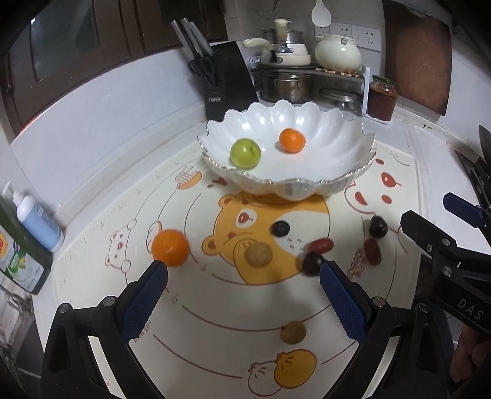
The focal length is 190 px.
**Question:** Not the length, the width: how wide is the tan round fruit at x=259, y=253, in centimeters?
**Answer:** 2.9 cm

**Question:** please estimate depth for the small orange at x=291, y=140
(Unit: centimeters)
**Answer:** 30.0 cm

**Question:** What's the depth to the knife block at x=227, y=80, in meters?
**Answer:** 0.405 m

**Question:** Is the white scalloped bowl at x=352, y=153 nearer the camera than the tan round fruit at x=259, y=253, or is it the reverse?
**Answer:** The tan round fruit

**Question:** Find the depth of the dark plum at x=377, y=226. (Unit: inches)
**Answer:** 7.3 in

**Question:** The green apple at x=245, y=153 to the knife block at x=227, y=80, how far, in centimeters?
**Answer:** 29.0 cm

